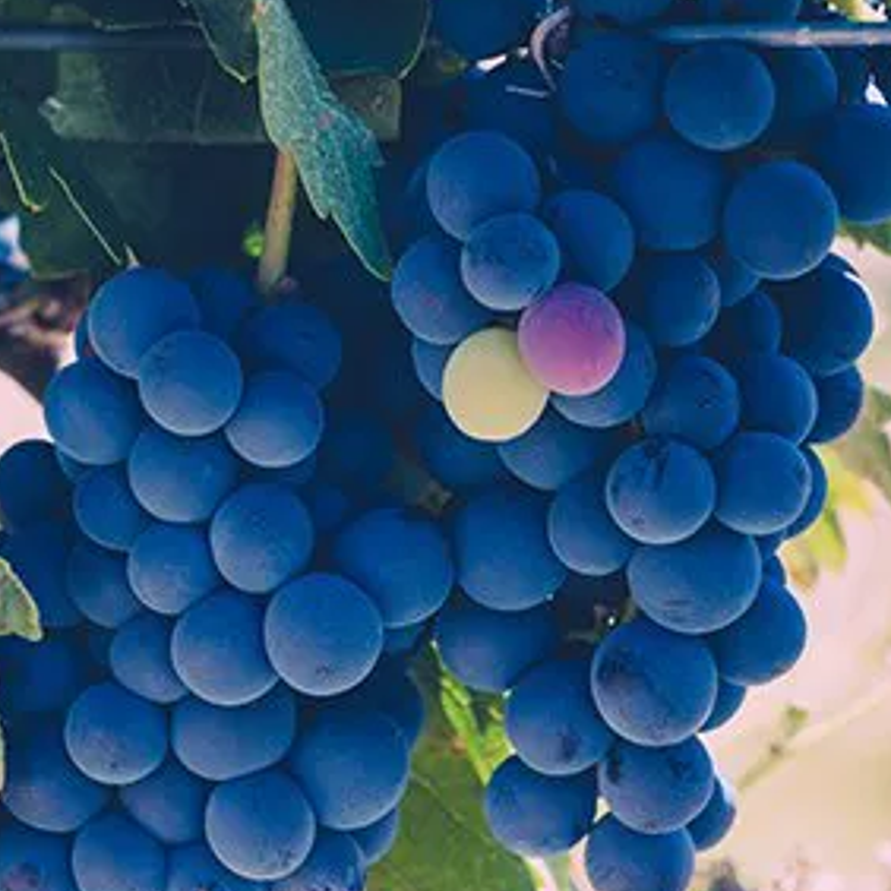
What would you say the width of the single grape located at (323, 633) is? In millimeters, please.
16
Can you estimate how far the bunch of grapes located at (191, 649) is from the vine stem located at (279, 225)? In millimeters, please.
61
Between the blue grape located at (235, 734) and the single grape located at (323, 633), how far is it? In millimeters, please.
22
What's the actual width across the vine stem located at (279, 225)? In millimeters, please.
4
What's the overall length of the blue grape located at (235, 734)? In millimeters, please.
17
